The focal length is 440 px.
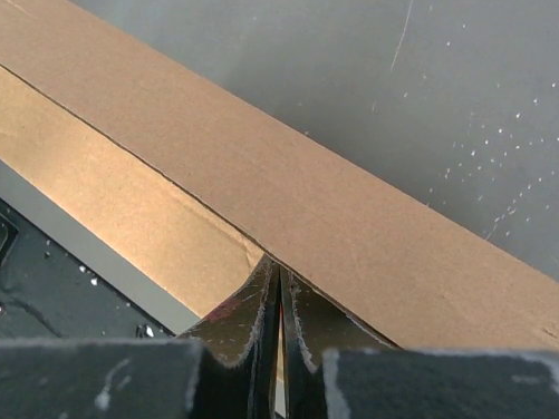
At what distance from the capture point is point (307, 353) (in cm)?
6.8

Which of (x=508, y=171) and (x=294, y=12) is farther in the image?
(x=294, y=12)

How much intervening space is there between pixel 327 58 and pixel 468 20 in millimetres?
105

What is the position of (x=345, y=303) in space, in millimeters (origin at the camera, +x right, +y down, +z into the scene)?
(17, 24, 112)

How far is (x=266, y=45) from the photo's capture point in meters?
0.35

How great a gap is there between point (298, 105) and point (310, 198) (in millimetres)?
210

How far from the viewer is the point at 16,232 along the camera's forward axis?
40.6 centimetres

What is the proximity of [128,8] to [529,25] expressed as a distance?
332mm

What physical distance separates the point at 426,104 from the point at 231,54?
0.535 ft

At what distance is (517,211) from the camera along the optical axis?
29.0cm

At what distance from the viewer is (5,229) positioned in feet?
1.32

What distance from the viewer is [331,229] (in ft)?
0.45

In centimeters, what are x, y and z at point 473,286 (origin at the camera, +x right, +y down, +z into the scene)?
(5.9, 2.3, 13.1)

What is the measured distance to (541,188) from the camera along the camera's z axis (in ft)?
0.94

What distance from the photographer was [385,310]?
11.5 centimetres

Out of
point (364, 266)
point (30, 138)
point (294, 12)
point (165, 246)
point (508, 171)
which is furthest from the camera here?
point (294, 12)

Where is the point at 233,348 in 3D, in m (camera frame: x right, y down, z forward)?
(-0.008, 0.023, 0.073)

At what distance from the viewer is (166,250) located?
0.530 ft

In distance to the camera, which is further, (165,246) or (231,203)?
(165,246)

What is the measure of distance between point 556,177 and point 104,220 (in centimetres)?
27.8

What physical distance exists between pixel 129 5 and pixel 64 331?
29.5 centimetres

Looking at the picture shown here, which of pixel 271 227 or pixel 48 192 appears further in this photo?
pixel 48 192

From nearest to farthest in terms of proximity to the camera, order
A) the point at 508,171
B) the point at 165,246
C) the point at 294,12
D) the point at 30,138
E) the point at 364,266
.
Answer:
1. the point at 364,266
2. the point at 165,246
3. the point at 30,138
4. the point at 508,171
5. the point at 294,12
